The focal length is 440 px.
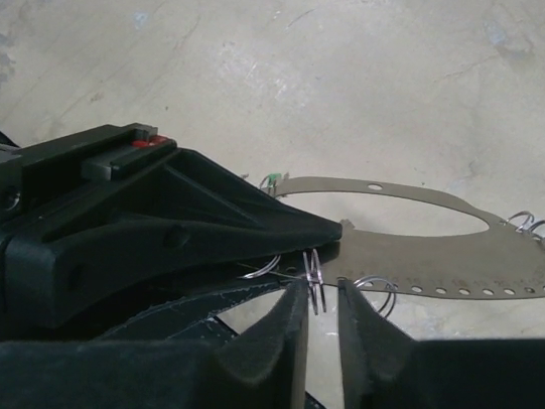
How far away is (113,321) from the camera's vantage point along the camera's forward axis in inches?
5.50

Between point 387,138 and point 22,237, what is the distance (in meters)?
0.318

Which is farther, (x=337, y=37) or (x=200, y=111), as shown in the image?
(x=200, y=111)

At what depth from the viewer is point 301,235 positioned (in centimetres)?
17.6

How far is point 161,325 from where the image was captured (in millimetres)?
152

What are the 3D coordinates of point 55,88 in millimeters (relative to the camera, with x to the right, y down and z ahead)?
(-216, -118, 468)

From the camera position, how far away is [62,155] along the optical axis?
142 millimetres

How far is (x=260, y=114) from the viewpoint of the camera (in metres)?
0.409

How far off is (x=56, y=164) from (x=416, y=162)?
0.300 meters

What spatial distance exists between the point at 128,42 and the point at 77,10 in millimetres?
65

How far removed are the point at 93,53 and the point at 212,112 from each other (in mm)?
138

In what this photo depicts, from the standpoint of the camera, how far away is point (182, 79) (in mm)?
428

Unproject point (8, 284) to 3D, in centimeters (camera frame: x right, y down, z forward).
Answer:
(-6.2, 1.9, 11.2)

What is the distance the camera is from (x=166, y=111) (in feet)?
1.428

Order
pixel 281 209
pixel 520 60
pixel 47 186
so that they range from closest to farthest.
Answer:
pixel 47 186 < pixel 281 209 < pixel 520 60

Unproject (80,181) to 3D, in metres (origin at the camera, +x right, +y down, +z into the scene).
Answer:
(-0.064, -0.008, 0.157)

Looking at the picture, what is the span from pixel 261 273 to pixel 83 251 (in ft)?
0.239

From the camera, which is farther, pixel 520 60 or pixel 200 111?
pixel 200 111

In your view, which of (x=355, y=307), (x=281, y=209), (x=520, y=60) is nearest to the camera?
(x=355, y=307)

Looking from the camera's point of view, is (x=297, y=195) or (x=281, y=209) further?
(x=297, y=195)

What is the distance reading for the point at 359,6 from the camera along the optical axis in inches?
14.85

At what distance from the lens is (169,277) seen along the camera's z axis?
15.5 centimetres

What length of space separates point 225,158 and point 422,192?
18.5cm
